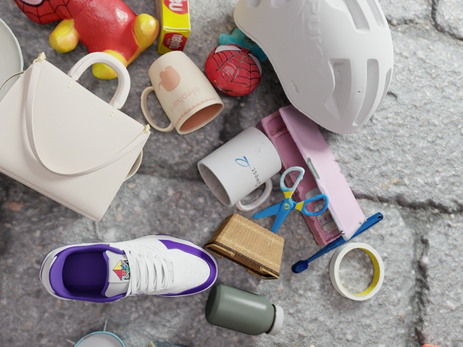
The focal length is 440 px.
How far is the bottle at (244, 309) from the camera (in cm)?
65.6
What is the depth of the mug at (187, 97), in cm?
66.4
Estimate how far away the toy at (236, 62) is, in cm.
70.6
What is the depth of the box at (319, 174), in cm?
70.9
